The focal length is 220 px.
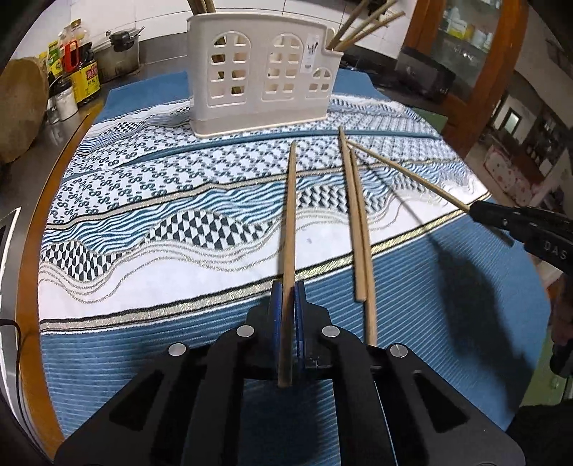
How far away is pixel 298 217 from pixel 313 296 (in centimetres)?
6.8

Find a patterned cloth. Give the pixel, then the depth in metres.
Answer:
(161,215), 0.160 metres

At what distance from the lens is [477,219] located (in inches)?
5.59

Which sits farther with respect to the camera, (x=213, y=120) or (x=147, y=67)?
(x=147, y=67)

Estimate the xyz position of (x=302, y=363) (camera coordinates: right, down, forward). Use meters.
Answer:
(0.005, 0.048, 0.070)

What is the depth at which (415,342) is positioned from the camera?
0.436 ft

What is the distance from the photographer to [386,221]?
0.650 feet

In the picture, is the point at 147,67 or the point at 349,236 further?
the point at 147,67

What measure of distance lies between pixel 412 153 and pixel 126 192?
38.6cm

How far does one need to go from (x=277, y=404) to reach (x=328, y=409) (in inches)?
1.26

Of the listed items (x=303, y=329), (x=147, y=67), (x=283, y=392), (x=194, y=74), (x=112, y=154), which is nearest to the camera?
(x=303, y=329)

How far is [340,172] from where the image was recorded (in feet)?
0.750

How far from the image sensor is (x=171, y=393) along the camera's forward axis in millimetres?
45

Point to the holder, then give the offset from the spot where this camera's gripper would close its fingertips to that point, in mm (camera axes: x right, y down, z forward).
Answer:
(261,75), offset (-29, -201, 61)

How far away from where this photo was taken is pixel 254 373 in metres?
0.066

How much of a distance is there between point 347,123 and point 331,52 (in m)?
0.118

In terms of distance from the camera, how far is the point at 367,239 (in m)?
0.177

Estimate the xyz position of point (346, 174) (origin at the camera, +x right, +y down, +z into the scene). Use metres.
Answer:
(0.060, -0.060, 0.221)

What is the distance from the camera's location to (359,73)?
0.492 meters

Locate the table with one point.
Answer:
[32, 272]
